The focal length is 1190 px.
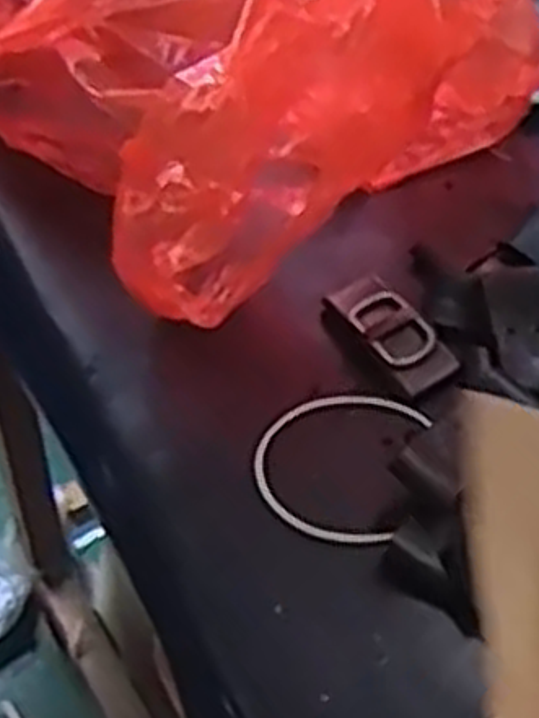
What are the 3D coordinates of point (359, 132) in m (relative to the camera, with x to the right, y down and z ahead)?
(0.034, -0.086, 0.446)

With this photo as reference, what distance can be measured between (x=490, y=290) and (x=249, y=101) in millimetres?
129

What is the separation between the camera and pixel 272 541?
0.44 meters

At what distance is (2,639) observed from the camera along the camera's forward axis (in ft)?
3.91

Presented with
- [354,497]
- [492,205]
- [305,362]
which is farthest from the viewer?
[492,205]

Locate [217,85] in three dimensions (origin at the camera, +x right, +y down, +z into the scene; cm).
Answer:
(-2.0, -10.6, 45.3)

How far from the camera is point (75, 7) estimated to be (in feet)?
1.78

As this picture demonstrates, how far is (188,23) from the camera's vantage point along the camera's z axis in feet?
1.78

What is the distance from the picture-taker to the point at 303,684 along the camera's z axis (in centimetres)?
40.5

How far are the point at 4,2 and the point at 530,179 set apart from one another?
0.26 meters

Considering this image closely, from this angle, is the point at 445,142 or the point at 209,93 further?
the point at 445,142

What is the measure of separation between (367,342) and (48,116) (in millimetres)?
197

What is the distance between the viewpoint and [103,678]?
107.7cm

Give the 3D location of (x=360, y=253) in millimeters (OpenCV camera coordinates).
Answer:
(42, -48, 542)

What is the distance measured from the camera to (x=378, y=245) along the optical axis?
544mm

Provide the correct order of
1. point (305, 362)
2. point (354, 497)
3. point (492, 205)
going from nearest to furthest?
point (354, 497)
point (305, 362)
point (492, 205)

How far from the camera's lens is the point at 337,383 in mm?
484

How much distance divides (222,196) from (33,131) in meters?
0.17

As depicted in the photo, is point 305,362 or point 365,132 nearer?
point 365,132

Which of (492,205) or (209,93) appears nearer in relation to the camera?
(209,93)

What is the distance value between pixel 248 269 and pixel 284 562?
11.5cm

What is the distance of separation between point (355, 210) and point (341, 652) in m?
0.22

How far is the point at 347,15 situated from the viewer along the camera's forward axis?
415mm
